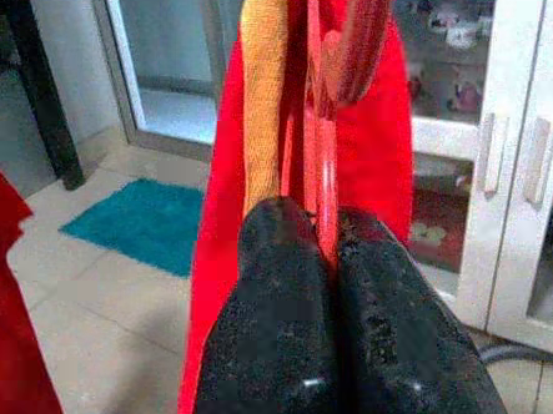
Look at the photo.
Point 340,326 nearer to the lens than point 499,52? yes
Point 466,79 nearer to the lens than point 307,257? no
distance from point 466,79 to point 307,257 in cm? A rough figure will do. 79 centimeters
For the log: distance between point 406,297 and point 335,296 in cm? A rough figure will do. 1 centimeter
How far off is point 335,296 from whoever took this picture in cm? A rough figure will do. 7 centimeters
Report the depth value at point 261,235. Give it in cm. A rough figure will do. 8 centimeters
Measure how far point 261,235 and point 340,326 are from each other. Give it in cm. A rough figure will do. 2 centimeters
